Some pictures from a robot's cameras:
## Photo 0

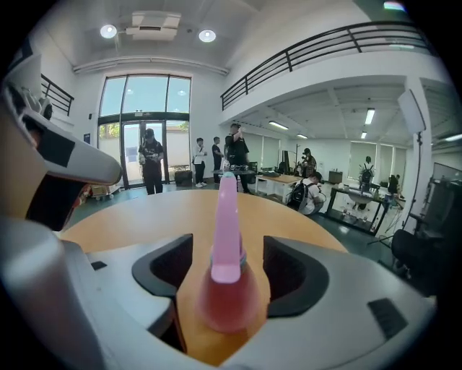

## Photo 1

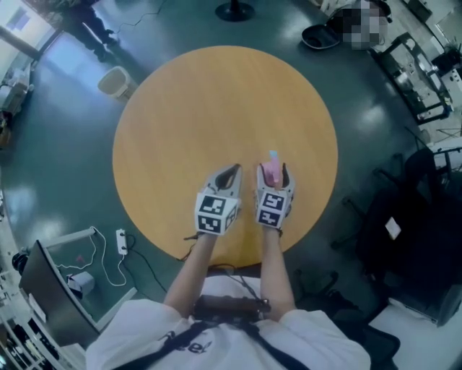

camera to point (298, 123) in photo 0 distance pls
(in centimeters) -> 369
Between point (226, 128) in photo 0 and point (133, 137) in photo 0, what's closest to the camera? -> point (133, 137) in photo 0
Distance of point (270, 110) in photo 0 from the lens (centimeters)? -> 290
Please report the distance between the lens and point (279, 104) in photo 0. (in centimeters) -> 252
